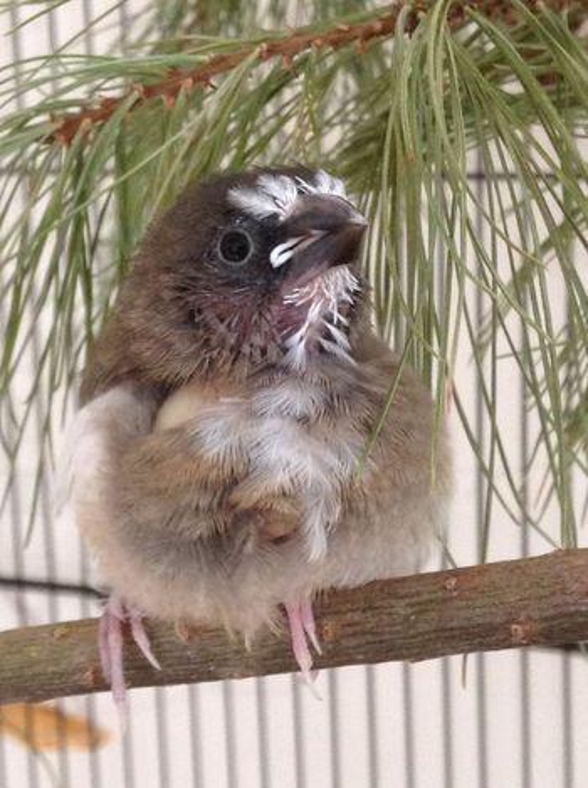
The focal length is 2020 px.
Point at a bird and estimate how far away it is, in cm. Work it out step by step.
Location: (247, 422)
Endpoints: (227, 629), (278, 170)
Span in pixels = √((278 - 227)² + (629 - 170)²) = 462 px
Actual span ≈ 7.0 cm
Depth = focal length × actual span / span in pixels = 2020 × 7.0 / 462 = 30.6 cm
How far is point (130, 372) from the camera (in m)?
0.32
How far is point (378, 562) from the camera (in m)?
0.31
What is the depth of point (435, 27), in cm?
28.3
